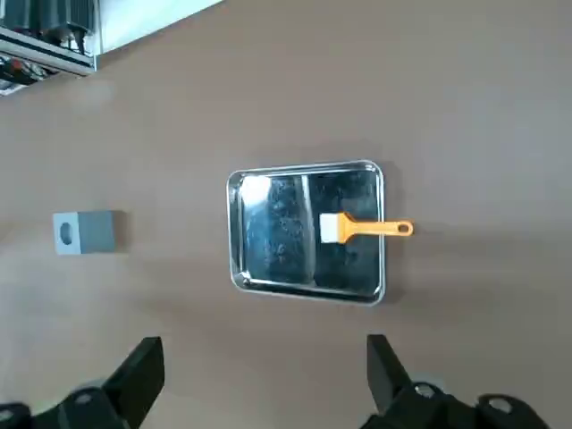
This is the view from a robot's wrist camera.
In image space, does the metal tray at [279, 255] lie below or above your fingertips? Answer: above
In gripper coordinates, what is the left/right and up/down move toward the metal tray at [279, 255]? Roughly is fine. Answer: left: 1 cm, then down: 6 cm
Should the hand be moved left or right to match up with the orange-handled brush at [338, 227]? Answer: right
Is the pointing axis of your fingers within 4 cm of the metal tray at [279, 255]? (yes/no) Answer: no
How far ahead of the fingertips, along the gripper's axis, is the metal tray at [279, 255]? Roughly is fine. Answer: 41 cm
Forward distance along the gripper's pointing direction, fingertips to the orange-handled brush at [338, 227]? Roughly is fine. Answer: 36 cm
